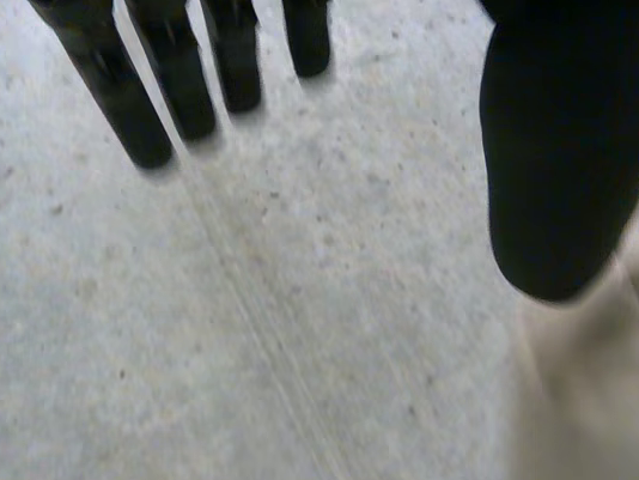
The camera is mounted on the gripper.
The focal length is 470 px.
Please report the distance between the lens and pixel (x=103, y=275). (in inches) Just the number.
17.4
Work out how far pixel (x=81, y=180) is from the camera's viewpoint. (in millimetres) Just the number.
466
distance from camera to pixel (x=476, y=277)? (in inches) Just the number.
22.7
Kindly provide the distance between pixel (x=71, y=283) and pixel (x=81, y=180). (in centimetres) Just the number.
10.7
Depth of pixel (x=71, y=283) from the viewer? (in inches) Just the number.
16.9
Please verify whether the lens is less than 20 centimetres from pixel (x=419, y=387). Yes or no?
No.
